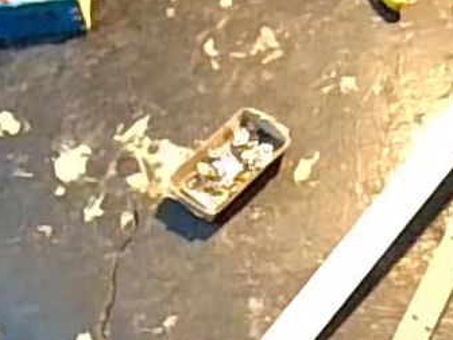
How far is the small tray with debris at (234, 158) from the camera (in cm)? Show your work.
Opposite edges: (183, 208), (276, 120)
True span ≈ 5.2 cm
Span in the image = √((276 − 183)² + (208 − 120)²) = 128 px
Focal length ≈ 790 px
Depth = focal length × true span / span in the image = 790 × 5.2 / 128 = 32.1 cm
